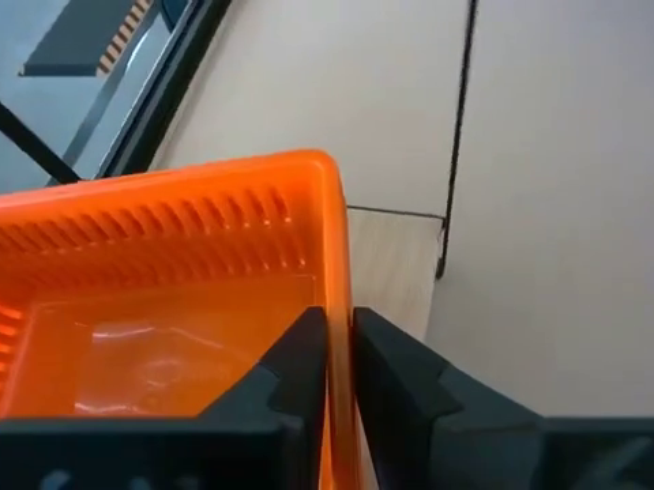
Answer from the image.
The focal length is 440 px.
what depth is the orange basket located at (119,313) at
Measure in inches. Just the number.
=> 6.5
what depth is the surface at (52,166) at
Measure in inches. Just the number.
=> 8.8
what depth is the surface at (503,37) at
Measure in inches. Just the number.
=> 11.7
what depth is the surface at (130,311) at
Measure in inches. Just the number.
=> 6.5
what depth is the surface at (337,283) at
Measure in inches. Just the number.
=> 4.2
what depth is the surface at (184,237) at
Measure in inches. Just the number.
=> 5.8
